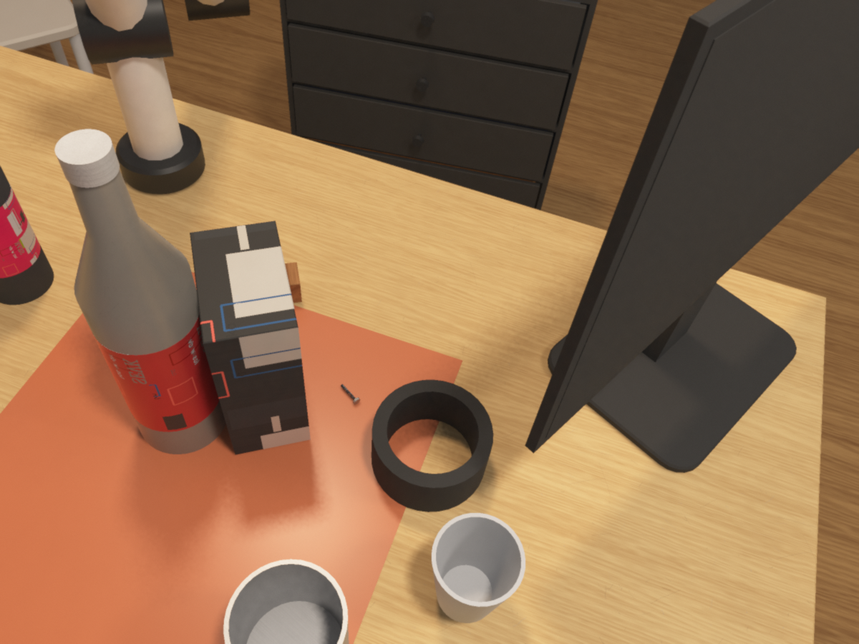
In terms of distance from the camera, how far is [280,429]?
621mm

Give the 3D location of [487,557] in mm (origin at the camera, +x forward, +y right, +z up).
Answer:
(570, 44, -181)

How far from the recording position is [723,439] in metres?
0.682

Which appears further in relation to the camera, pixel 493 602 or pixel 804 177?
pixel 804 177

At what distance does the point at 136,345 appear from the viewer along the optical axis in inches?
19.79

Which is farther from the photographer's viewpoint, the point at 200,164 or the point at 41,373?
the point at 200,164

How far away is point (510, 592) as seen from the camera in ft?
1.658

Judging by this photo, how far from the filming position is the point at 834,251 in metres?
2.090

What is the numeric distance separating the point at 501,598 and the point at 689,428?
270 millimetres

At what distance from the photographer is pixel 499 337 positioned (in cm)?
73.2

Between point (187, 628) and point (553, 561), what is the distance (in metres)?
0.286

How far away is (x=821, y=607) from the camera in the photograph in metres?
1.478

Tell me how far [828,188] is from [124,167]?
2.134 meters

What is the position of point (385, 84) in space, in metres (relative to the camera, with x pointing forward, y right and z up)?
(1.588, -0.094, 0.508)

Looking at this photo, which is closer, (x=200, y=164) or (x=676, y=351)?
(x=676, y=351)

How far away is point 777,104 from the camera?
38.6 cm

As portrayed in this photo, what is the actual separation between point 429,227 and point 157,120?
0.303m
